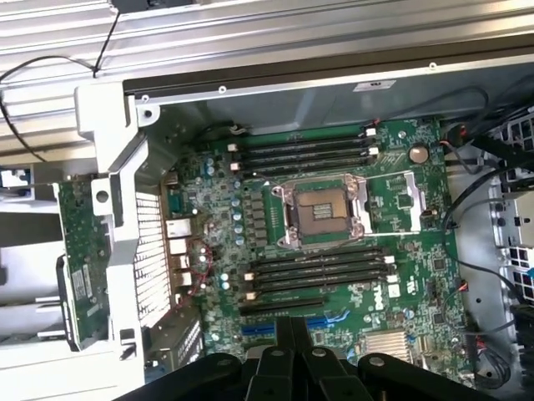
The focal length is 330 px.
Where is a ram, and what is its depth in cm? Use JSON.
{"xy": [82, 250], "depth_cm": 30.7}
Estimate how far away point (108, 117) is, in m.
0.209
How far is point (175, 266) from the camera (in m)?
0.338
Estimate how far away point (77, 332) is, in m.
0.294
